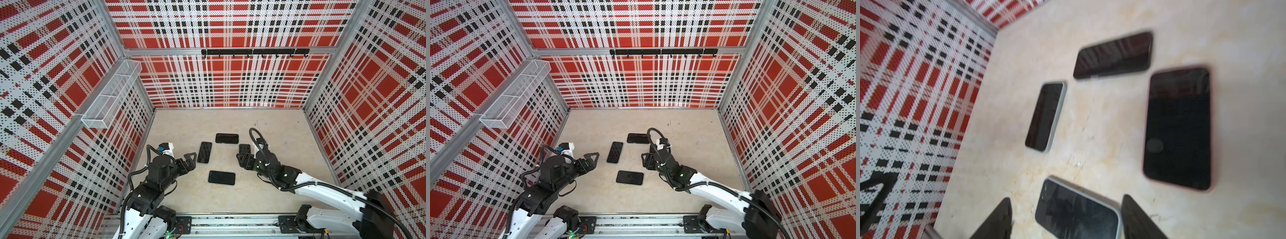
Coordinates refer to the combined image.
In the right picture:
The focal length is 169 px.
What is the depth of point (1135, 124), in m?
0.259
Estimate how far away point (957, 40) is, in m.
0.658
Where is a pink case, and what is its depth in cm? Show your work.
Location: (1178, 126)
Edges: (1177, 68), (1177, 185)
Span in pixels = 185 - 68 = 117 px
Physical span ≈ 14.6 cm
Distance from the camera = focal length × physical span / span in pixels = 169 × 14.6 / 117 = 21.1 cm
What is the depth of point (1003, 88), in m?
0.538
